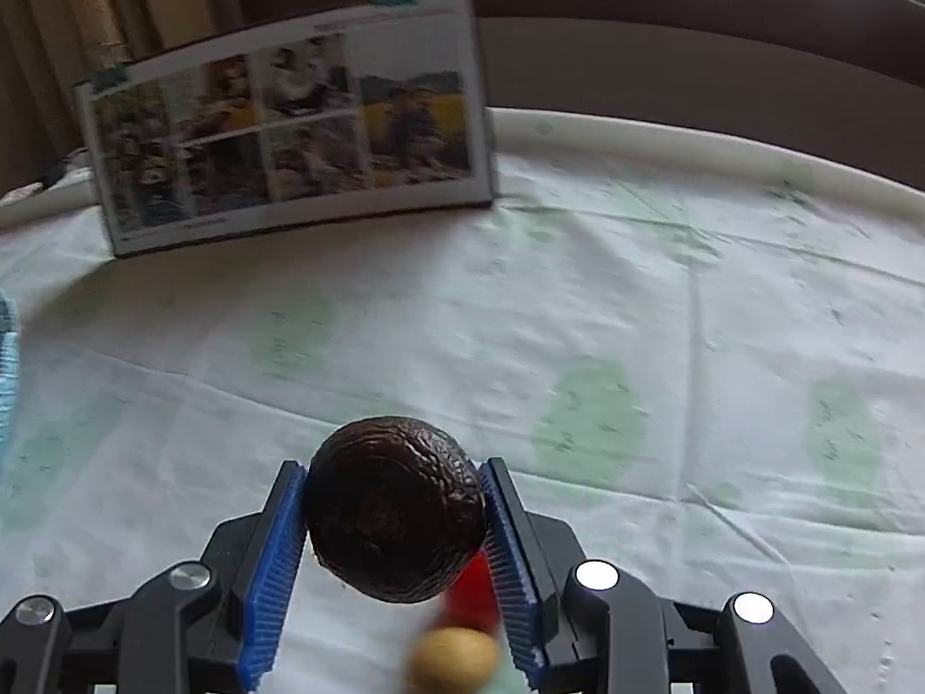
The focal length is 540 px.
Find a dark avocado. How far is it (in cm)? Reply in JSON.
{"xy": [392, 507], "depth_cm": 10.1}
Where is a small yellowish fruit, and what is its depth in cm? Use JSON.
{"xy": [453, 664], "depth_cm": 13.0}
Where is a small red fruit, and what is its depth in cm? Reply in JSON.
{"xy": [468, 599], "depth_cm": 14.7}
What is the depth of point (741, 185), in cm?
31.3
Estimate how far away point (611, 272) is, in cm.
27.0
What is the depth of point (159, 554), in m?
0.19
